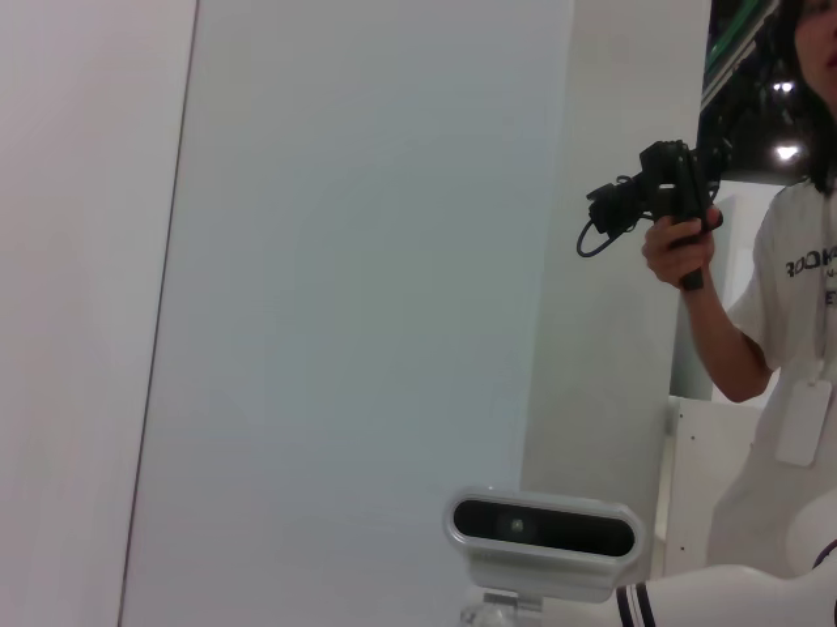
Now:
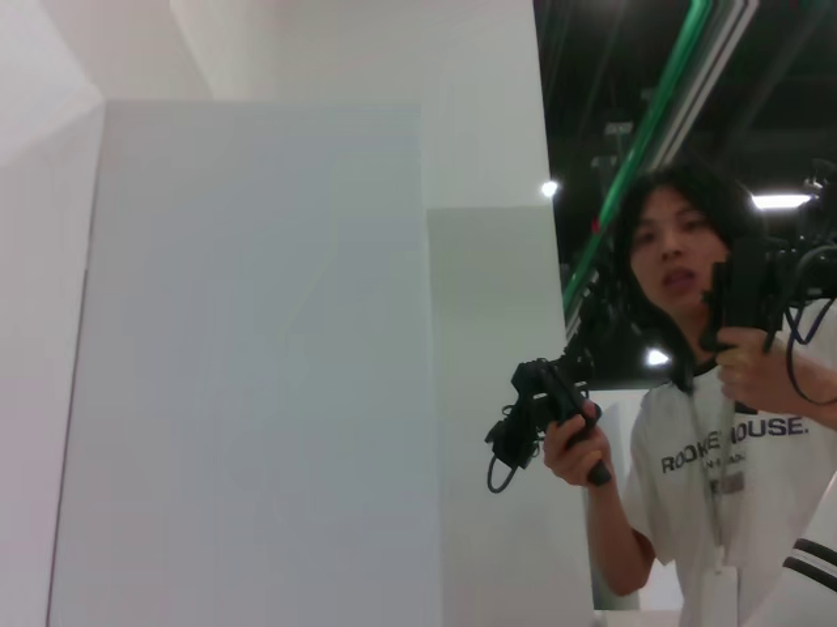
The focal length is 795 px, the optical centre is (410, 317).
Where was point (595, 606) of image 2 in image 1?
[671, 392]
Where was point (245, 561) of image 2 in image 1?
[338, 304]
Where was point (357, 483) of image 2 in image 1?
[456, 247]
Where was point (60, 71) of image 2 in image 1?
out of view
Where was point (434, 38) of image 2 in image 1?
out of view
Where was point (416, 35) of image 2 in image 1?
out of view
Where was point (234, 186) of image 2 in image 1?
out of view
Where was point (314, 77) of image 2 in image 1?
out of view
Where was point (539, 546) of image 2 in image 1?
[623, 328]
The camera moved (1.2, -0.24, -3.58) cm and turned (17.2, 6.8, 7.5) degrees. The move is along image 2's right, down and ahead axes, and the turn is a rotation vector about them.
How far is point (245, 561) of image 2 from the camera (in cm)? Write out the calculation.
Same point in image 1: (338, 304)
Lens distortion: small
Without the rotation = (338, 304) rotated by (-17.2, -6.8, -7.5) degrees = (251, 567)
Disparity in x = 251 - 245 = 6 px, too small to triangulate
Estimated depth: about 80.4 cm
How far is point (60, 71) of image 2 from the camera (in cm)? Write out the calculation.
Same point in image 1: out of view, so can't triangulate
Estimated depth: about 89.1 cm
